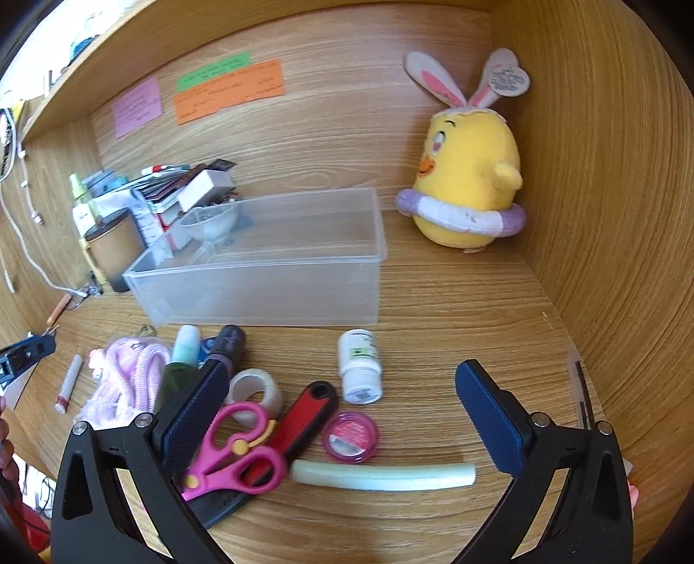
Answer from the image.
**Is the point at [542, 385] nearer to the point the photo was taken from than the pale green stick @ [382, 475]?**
No

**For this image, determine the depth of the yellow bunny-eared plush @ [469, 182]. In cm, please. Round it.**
23 cm

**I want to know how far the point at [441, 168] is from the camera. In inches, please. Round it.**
10 in

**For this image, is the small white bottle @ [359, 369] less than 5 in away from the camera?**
No

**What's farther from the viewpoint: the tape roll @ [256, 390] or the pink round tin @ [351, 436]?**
The tape roll

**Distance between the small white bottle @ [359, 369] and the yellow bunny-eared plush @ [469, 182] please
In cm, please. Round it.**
20 cm

